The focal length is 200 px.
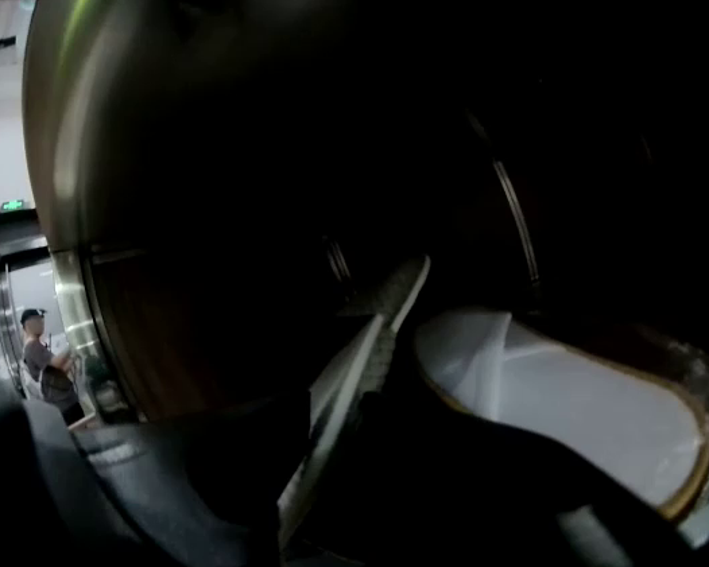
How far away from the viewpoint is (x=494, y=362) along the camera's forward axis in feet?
0.375

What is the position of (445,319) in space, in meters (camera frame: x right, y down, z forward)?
(0.095, 0.037, 0.204)

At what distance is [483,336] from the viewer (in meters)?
0.137

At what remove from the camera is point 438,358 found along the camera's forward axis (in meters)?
0.163

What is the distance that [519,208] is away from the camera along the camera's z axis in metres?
0.286

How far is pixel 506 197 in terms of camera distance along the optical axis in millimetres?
288

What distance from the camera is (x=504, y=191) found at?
0.940 feet

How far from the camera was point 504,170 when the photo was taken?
0.279 m

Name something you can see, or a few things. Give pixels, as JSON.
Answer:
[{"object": "thin white slipper", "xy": [387, 311]}]

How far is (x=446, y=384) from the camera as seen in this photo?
137mm
